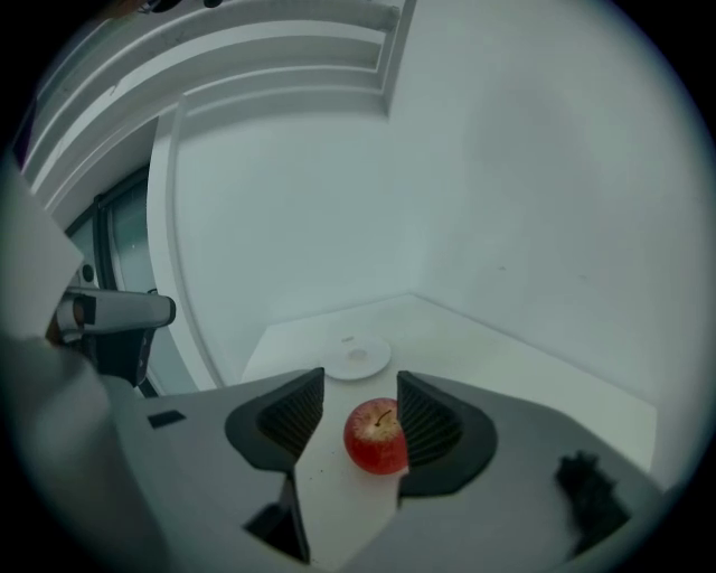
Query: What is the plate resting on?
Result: The plate is on the white table.
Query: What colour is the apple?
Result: Mostly red
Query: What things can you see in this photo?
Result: An apple, a white plate, a white table, white walls and the gripper's jaws are in view.
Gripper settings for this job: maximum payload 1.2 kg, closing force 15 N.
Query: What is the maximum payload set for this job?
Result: The maximum payload is 1.2 kg.
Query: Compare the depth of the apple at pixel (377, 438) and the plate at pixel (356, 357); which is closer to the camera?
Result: apple
